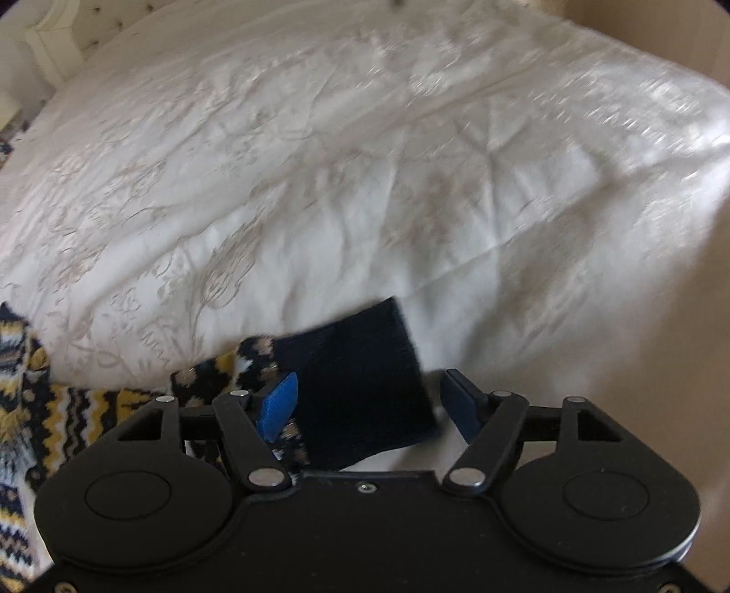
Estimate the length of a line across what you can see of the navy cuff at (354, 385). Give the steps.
Actual size: about 6.3 cm
Edge pixels: (333, 322), (377, 454)
Size in pixels = sqrt((377 - 333)^2 + (454 - 322)^2) = 139 px
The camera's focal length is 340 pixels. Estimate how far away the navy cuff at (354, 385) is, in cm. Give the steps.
Distance from the camera = focal length * actual size / size in pixels = 340 * 6.3 / 139 = 15.4 cm
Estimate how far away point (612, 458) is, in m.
0.052
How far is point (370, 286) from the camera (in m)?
0.159
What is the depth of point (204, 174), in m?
0.294
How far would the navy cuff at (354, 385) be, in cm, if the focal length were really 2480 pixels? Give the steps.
Distance from the camera = focal length * actual size / size in pixels = 2480 * 6.3 / 139 = 112.4 cm
